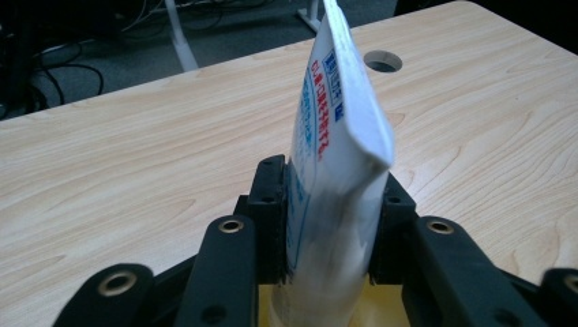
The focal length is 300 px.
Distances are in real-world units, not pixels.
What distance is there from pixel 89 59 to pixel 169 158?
4.936 feet

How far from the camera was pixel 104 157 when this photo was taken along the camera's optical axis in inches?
10.58

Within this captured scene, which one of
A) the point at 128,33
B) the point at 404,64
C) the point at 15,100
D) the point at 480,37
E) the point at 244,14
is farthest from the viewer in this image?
the point at 244,14

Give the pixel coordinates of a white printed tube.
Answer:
[334,169]

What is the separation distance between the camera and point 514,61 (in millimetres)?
388

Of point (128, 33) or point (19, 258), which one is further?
point (128, 33)

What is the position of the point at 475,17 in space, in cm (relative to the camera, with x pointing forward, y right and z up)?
(45.9, 29.0, 23.0)

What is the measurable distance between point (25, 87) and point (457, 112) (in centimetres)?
158.6

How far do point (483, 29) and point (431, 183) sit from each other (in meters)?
0.321

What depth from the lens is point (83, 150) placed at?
0.272 metres

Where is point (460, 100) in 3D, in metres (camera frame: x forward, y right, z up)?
(0.336, 0.195, 0.073)

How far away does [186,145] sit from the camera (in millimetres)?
282

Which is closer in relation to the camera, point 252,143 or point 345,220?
point 345,220

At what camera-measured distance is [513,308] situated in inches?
1.91

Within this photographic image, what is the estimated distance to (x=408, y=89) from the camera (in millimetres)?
345

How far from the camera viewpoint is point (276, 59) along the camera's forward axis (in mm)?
372

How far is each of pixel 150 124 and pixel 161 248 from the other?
13.5cm

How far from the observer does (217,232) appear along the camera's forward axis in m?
0.071
